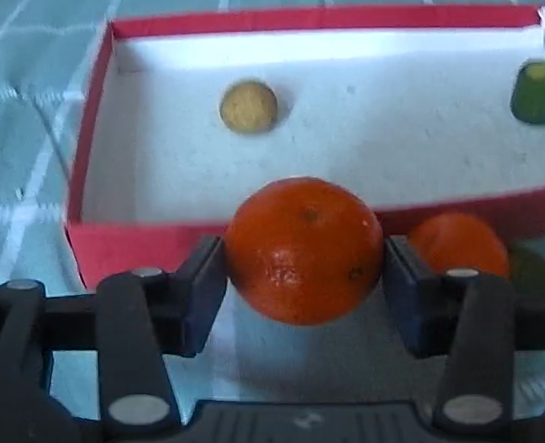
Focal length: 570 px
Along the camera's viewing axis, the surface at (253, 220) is 144 millimetres out.
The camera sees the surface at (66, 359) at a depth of 184 millimetres.
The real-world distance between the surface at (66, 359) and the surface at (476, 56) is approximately 314 millimetres.
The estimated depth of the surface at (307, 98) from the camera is 312 millimetres.
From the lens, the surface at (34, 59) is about 351 millimetres away.
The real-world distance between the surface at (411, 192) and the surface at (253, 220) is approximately 131 millimetres.
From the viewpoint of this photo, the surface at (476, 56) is 357 millimetres away.
